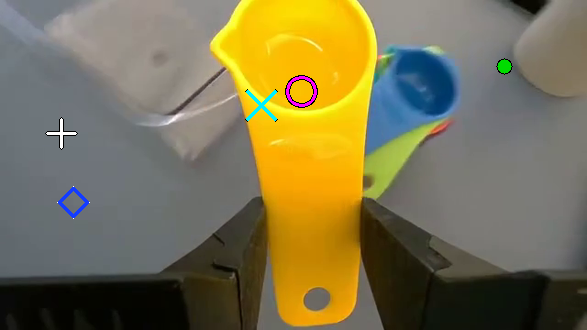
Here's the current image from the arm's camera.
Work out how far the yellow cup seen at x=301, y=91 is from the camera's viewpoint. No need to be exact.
Around 10 centimetres.
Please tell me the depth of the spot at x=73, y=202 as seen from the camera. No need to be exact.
Around 24 centimetres.
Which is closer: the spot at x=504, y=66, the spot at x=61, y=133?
The spot at x=61, y=133.
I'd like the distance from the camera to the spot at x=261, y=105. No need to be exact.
Around 8 centimetres.
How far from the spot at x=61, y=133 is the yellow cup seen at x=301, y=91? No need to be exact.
Around 25 centimetres.
